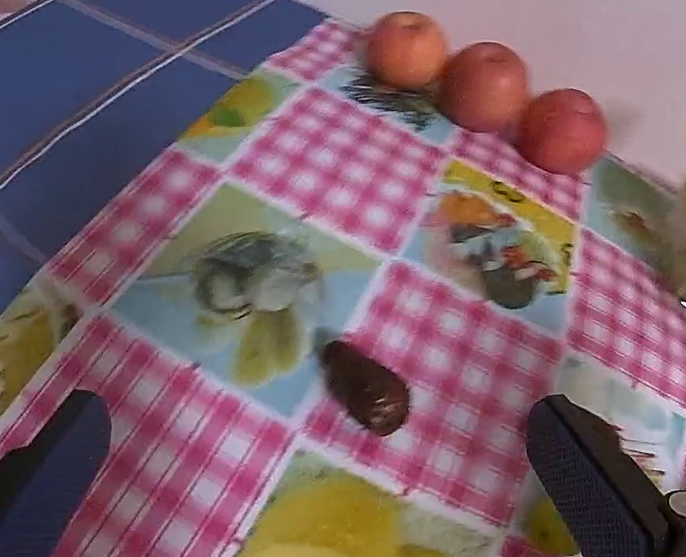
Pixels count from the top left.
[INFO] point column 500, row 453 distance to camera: 0.25 meters
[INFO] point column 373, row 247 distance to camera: 0.31 meters
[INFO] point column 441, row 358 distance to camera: 0.28 meters
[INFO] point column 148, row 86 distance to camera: 0.35 meters
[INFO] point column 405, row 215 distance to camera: 0.33 meters
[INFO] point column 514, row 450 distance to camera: 0.26 meters
